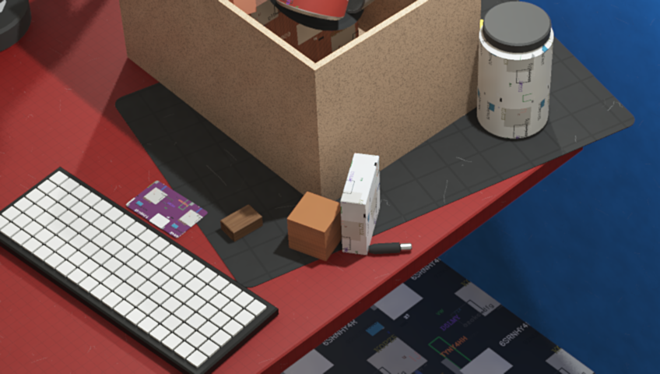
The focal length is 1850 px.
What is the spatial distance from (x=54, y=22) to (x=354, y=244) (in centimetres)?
58.3

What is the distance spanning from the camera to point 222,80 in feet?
7.285

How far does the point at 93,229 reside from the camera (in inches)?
85.02

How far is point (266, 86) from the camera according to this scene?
2142mm

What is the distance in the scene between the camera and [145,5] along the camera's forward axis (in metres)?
2.278

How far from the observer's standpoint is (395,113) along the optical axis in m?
2.191

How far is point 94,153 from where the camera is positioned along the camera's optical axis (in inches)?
89.54

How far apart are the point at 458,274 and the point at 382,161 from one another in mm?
1049

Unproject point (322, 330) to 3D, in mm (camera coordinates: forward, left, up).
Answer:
(2071, 8, -161)

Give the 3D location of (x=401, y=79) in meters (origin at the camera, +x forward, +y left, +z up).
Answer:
(2.162, -0.083, 0.125)

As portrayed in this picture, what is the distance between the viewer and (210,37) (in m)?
2.188

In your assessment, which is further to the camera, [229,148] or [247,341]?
[229,148]

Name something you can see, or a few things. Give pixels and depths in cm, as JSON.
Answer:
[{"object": "plug", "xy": [389, 248], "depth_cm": 213.1}, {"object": "card", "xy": [166, 209], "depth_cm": 220.0}]

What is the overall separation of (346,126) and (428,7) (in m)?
0.166

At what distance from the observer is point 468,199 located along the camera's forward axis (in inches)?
86.48

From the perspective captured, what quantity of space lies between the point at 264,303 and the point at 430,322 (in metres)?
1.128

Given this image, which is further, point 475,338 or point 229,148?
point 475,338
